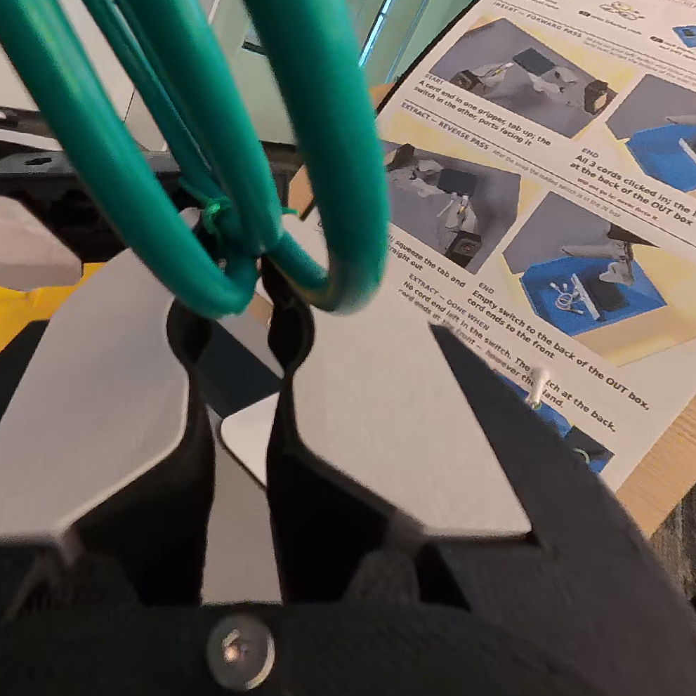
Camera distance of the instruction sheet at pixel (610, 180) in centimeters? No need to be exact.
41 centimeters
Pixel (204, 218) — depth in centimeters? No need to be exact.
10 centimeters
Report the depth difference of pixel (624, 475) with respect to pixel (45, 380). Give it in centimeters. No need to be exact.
32 centimeters
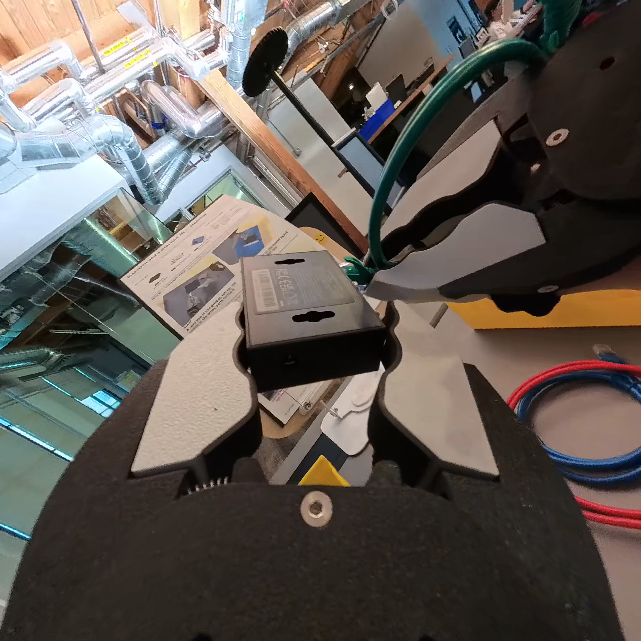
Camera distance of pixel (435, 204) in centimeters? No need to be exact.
13 centimeters
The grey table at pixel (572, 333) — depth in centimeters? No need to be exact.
34 centimeters
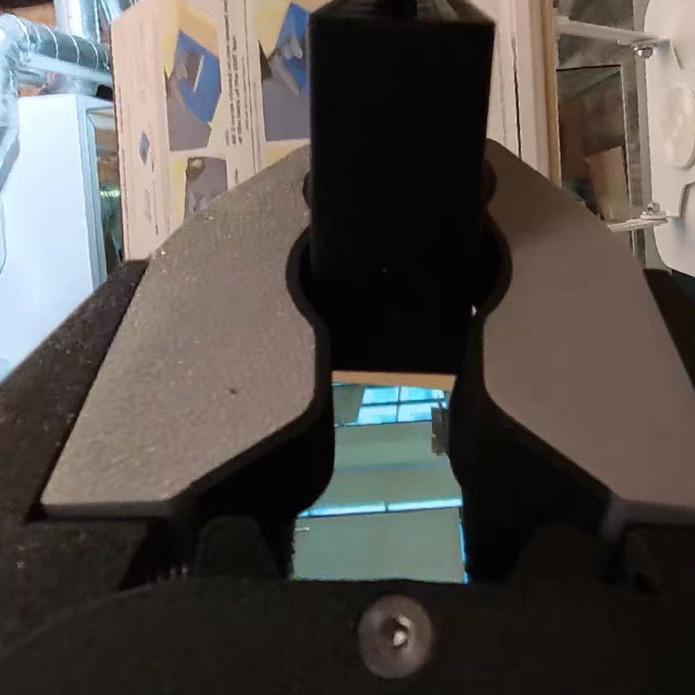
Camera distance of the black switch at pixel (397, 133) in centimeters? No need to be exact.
8 centimeters
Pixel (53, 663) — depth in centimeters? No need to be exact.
6 centimeters
